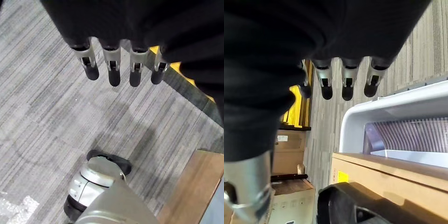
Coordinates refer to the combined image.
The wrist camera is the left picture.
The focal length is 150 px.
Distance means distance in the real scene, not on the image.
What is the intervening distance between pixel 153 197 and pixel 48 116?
0.51 meters

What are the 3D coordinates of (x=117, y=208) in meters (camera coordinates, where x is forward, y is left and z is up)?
(0.160, -0.006, -0.110)

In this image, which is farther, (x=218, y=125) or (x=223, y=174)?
(x=218, y=125)

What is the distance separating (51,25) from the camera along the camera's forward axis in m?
0.59

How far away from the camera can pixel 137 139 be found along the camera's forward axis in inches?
22.61

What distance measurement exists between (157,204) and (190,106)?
0.43 m

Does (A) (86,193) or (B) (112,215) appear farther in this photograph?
(A) (86,193)

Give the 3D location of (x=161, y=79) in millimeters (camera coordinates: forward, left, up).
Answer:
(176, -60, 40)

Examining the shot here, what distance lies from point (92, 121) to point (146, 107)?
229 mm

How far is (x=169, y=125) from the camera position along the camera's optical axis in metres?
0.59

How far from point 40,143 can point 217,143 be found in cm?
71.6

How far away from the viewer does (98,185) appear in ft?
0.82

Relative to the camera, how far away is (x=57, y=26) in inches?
3.24

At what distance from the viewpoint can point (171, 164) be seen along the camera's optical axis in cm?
57.0

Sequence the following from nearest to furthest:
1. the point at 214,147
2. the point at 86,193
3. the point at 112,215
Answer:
the point at 112,215
the point at 86,193
the point at 214,147

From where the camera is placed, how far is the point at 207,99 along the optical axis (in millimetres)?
621

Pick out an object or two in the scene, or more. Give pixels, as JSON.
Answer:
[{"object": "grey carpet", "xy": [29, 117]}]

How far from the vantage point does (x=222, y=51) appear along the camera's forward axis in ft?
0.15
